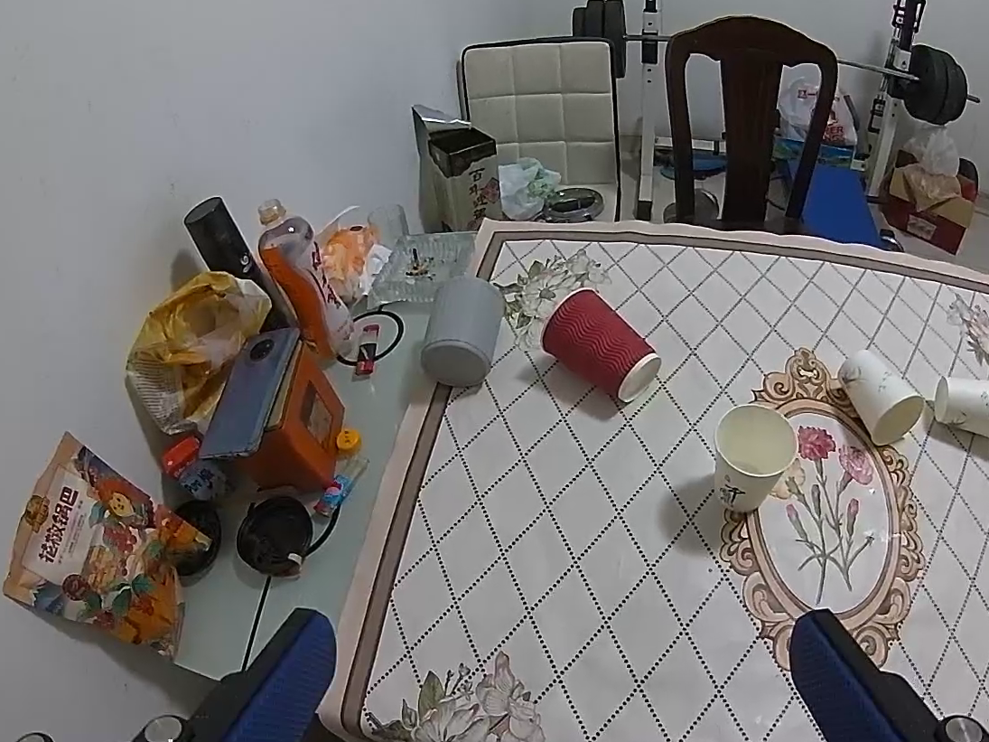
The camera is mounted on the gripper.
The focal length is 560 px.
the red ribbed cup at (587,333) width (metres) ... 0.075
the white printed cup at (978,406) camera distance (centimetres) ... 49.0
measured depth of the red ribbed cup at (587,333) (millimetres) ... 559
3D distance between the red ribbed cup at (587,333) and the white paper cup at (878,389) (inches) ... 12.3
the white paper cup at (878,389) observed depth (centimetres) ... 50.4
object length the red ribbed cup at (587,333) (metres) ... 0.124
